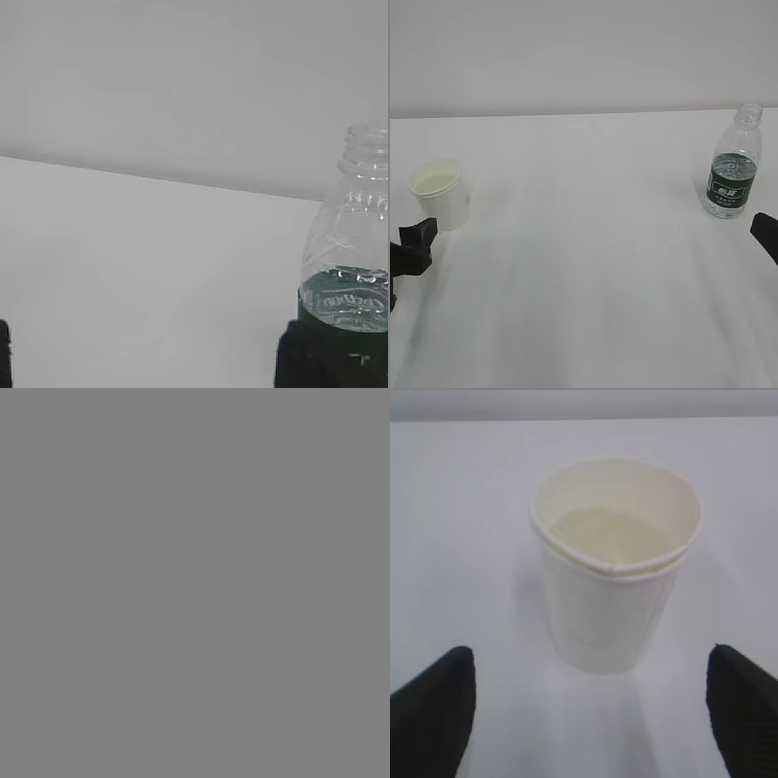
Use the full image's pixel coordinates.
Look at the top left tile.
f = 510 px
The approach depth from the fingertips to the bottle located at <364, 282> is about 11.3 centimeters.
The left/right gap between the gripper fingers and the bottle located at <364, 282> measures 10.9 centimeters to the right.
